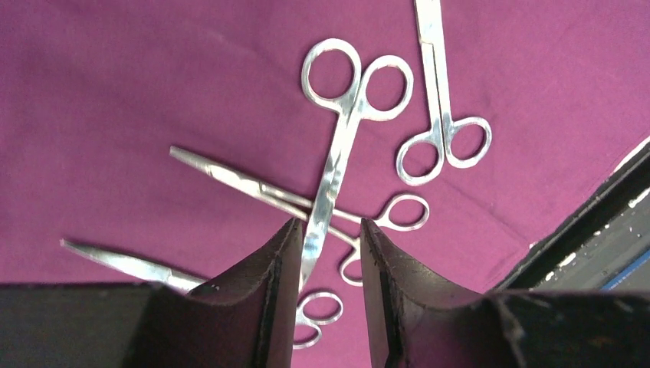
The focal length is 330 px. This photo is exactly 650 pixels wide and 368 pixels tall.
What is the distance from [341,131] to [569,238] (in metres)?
0.208

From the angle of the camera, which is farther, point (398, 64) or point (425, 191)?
point (425, 191)

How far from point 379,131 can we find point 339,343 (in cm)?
16.0

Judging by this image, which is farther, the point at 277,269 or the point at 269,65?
the point at 269,65

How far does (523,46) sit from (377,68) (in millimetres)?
74

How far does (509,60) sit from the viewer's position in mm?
160

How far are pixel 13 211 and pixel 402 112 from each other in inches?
7.18

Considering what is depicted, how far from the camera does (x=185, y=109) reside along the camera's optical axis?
0.140 m

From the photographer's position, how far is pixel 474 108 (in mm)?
169

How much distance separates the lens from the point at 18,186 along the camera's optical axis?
0.461ft

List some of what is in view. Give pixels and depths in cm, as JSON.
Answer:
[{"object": "forceps", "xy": [260, 188], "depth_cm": 16.3}]

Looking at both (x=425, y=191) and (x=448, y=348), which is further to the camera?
(x=425, y=191)

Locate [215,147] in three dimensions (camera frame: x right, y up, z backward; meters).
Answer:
(-0.053, 0.017, -0.150)

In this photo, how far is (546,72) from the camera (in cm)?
16.7

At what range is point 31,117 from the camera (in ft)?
0.423

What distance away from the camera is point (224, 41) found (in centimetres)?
13.0

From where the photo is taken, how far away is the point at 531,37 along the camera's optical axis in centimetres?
15.6

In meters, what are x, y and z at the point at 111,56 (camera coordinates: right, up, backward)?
(-0.083, 0.049, -0.125)
